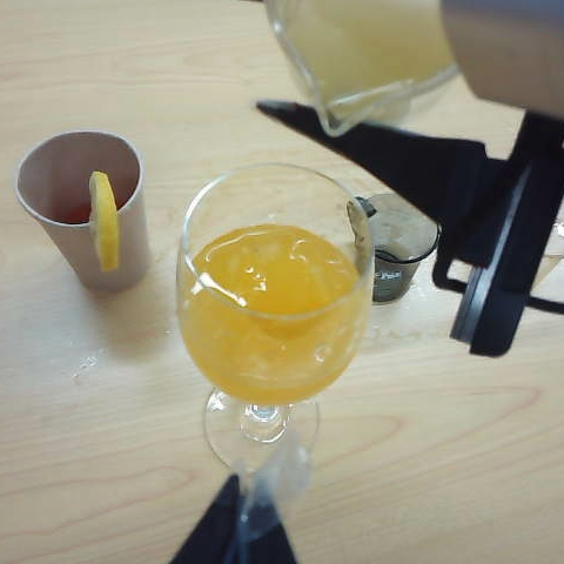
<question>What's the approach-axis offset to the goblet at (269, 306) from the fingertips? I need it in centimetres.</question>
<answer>9.6</answer>
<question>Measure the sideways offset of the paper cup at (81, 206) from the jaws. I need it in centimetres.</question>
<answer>left: 14.4</answer>
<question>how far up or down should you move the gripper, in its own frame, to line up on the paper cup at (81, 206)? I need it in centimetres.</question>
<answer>down: 5.5</answer>
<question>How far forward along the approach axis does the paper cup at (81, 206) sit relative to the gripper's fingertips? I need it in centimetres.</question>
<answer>28.7</answer>
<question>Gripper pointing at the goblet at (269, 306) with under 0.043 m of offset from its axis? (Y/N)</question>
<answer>Y.</answer>
